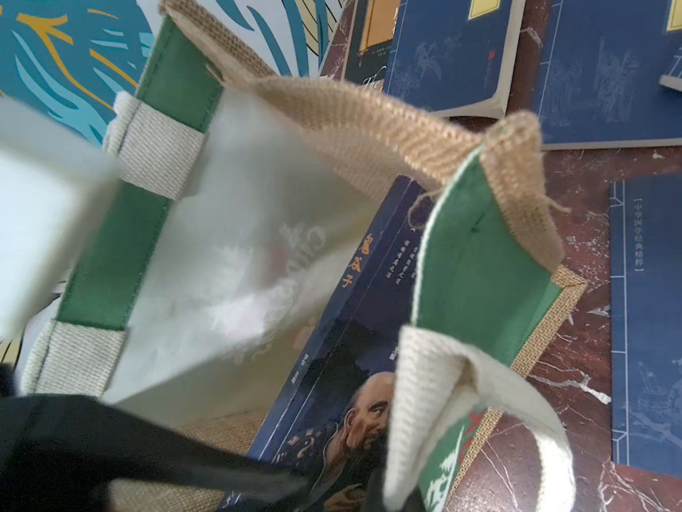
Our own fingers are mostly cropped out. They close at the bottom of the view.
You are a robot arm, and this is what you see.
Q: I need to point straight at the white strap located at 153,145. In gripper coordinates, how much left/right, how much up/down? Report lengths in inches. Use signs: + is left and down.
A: [5, -3]
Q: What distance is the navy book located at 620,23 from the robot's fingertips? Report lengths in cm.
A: 35
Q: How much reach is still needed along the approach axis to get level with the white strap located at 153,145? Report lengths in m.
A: 0.12
